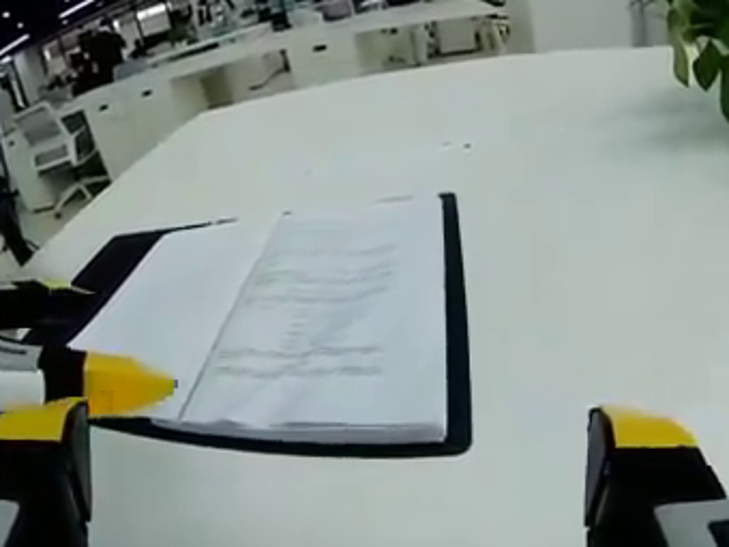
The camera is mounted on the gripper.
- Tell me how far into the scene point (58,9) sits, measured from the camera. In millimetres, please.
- around 4313 millimetres
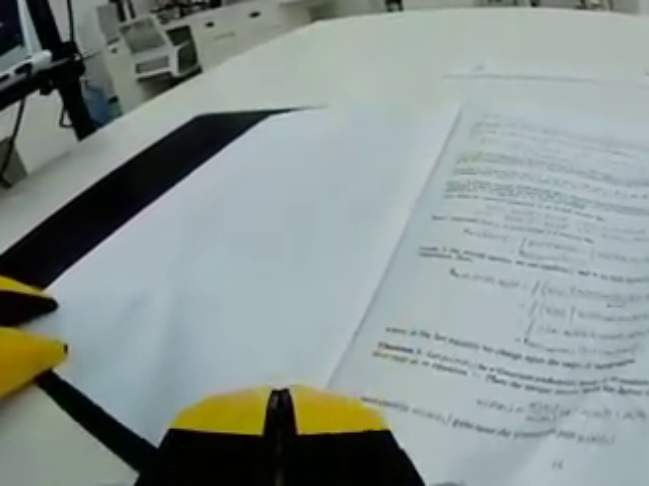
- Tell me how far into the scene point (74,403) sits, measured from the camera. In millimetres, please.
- around 142 millimetres
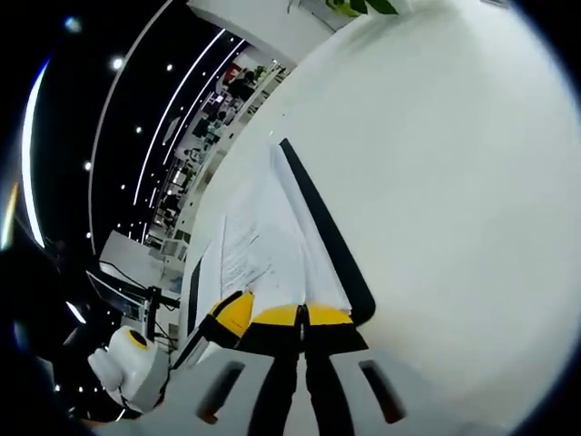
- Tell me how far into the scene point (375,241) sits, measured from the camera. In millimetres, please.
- around 121 millimetres
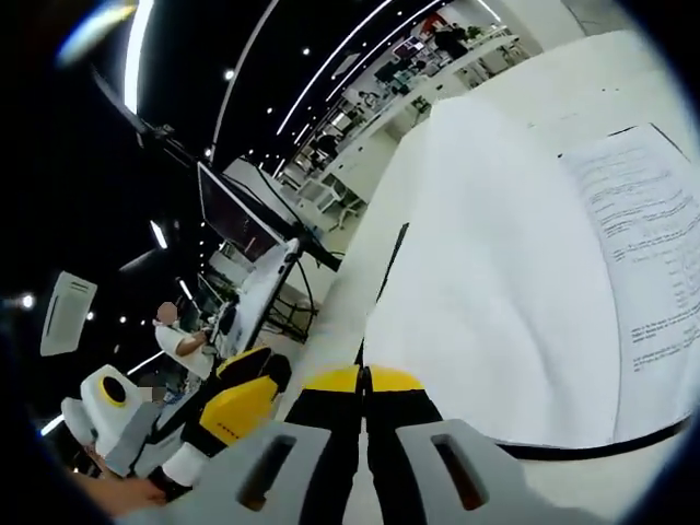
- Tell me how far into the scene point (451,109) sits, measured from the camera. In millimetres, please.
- around 640 millimetres
